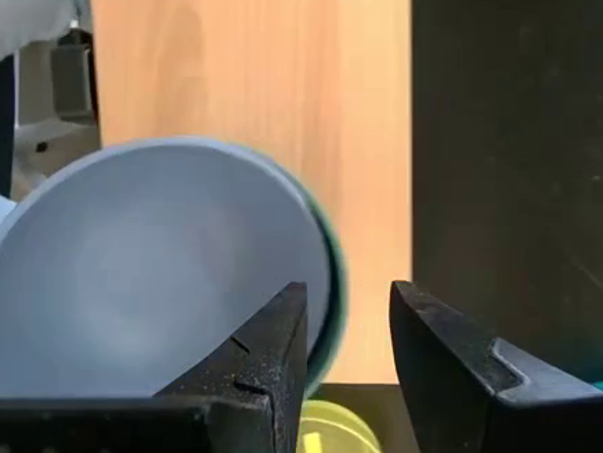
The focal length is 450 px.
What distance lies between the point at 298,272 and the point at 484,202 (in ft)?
0.528

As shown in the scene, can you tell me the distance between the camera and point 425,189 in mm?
309

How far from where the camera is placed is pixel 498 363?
0.065 metres

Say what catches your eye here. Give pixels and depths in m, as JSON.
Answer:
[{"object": "grey-blue bowl", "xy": [144, 265], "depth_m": 0.210}]

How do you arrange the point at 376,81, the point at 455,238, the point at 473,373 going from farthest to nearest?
the point at 455,238
the point at 376,81
the point at 473,373

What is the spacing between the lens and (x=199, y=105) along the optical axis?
0.919ft

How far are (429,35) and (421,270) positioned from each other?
0.160 m

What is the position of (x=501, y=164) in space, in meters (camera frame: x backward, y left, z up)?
(-0.300, -0.136, 0.042)

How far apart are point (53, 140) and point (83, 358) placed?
107.1 centimetres

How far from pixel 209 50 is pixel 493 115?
0.188 metres

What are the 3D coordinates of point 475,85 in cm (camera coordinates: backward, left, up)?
(-29.8, -11.7, 9.5)

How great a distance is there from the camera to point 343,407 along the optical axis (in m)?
0.331

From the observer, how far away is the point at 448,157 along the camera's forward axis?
0.305 m

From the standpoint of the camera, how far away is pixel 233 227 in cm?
21.2

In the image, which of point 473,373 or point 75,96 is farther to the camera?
point 75,96

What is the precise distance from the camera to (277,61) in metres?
0.270

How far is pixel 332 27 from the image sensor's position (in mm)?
264

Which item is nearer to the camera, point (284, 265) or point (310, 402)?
point (284, 265)
